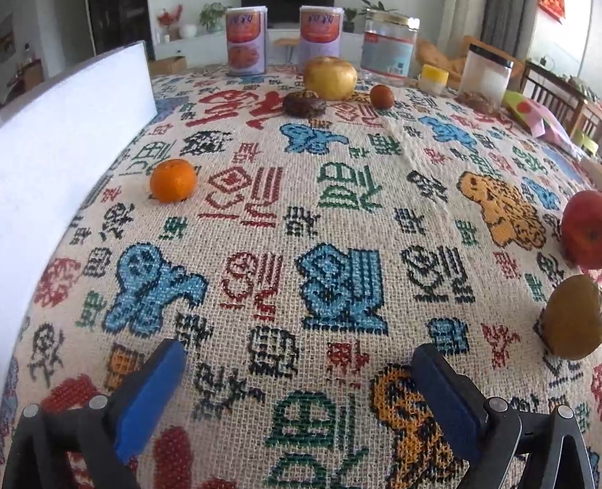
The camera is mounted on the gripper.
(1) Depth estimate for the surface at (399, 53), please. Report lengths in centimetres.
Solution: Somewhere near 33.5cm.
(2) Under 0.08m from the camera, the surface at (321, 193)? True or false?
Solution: False
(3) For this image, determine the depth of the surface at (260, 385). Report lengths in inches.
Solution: It's 4.0in away.
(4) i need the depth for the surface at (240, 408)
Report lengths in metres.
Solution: About 0.094m.
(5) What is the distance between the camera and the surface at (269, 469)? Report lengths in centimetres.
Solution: It's about 7.8cm away.
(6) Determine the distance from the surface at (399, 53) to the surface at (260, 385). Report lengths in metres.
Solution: About 0.456m apart.
